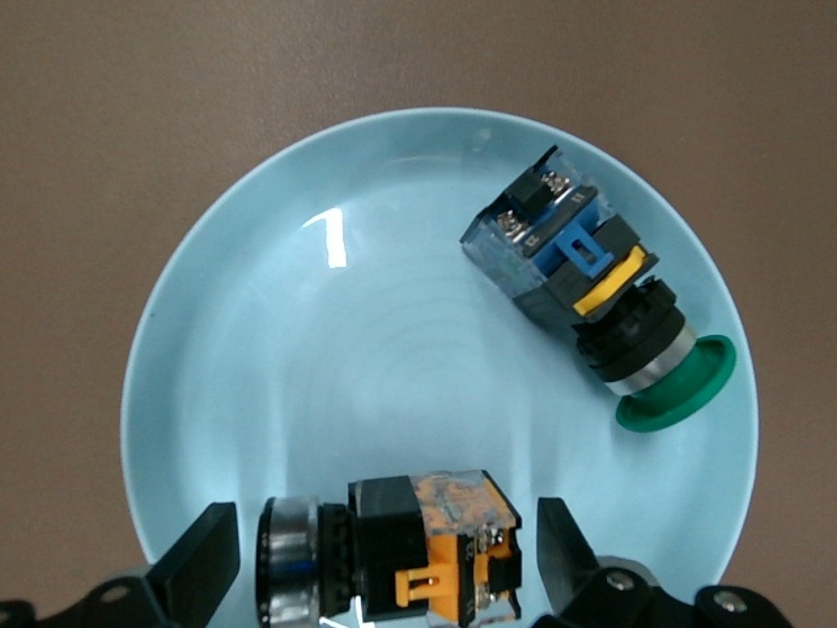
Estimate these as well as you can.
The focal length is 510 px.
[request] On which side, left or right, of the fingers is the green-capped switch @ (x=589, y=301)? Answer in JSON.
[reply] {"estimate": "right"}
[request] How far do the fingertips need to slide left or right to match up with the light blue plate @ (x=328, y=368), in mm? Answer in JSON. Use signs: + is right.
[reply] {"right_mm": -19}
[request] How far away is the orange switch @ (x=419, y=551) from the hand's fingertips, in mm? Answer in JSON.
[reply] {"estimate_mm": 38}
